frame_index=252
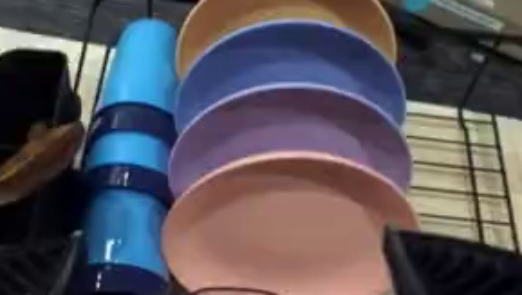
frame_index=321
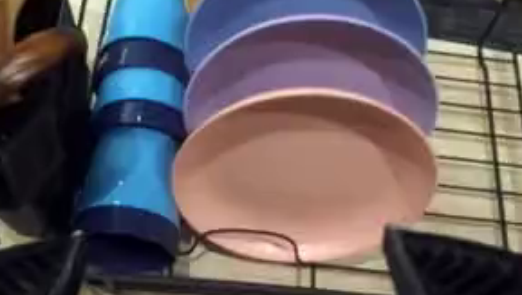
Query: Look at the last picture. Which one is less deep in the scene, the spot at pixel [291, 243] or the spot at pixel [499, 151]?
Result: the spot at pixel [291, 243]
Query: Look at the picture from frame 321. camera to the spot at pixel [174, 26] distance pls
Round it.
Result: approx. 51 cm
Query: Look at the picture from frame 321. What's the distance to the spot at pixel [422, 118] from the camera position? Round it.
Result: approx. 46 cm
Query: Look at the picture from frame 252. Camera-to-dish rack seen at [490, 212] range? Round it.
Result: approx. 63 cm
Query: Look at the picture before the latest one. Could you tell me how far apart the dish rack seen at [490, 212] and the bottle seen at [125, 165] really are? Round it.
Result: approx. 35 cm
